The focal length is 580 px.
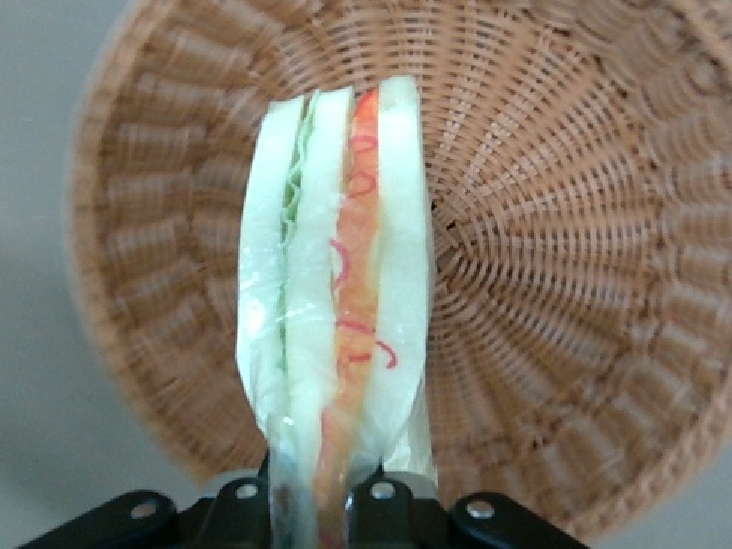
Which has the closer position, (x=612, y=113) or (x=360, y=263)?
(x=360, y=263)

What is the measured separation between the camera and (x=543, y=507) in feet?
0.876

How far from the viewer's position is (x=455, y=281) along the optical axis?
27.9 cm

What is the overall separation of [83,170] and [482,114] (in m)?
0.171

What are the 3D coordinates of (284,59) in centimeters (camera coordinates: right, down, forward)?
(-3.7, -9.6, 25.8)

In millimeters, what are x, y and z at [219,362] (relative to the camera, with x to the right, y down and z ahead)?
(-73, 44, 295)

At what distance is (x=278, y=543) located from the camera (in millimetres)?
124

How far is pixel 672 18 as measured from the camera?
19.7 centimetres

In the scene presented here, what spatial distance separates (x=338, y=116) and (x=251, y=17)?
0.115m

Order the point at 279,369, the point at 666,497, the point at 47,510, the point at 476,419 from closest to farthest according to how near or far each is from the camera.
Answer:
the point at 279,369, the point at 666,497, the point at 476,419, the point at 47,510

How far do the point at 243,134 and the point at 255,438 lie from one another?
0.148 m

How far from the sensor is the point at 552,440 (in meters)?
0.281

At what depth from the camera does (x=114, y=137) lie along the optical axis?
0.794ft

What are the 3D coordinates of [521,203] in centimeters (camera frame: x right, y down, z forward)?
(7.0, -3.2, 26.1)

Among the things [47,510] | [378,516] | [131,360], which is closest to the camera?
[378,516]

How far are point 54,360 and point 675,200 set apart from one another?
33.0 centimetres

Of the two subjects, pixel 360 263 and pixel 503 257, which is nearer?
pixel 360 263

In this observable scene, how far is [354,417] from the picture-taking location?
0.131m

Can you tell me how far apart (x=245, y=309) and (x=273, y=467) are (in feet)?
0.120

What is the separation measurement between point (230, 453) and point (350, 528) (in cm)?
19.2

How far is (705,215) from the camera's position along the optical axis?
0.233 m

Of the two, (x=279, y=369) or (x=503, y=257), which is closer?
(x=279, y=369)

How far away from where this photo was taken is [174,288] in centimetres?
28.4
